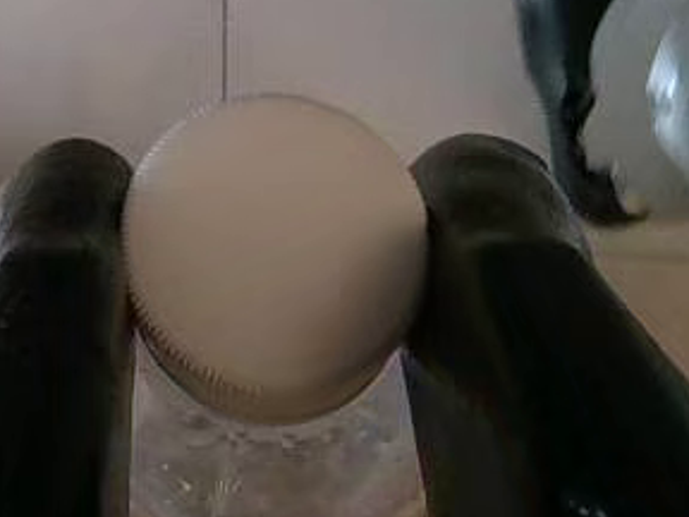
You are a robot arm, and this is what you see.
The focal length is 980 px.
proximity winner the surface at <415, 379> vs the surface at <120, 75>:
The surface at <415, 379>.
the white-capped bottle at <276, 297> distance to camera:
85 millimetres.
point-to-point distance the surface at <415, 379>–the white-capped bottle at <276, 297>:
16 millimetres.
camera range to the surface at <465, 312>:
78 millimetres.
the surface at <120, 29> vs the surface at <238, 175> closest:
The surface at <238, 175>.
